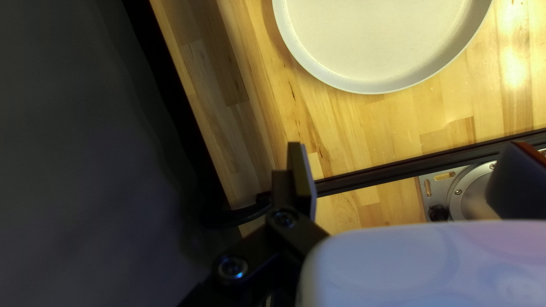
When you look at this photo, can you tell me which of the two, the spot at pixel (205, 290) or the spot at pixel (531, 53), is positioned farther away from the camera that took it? the spot at pixel (531, 53)
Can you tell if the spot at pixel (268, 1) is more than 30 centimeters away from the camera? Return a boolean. true
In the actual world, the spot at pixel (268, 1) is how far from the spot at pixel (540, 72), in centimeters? 34.9 centimeters
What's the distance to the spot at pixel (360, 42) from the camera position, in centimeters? 42.8 centimeters
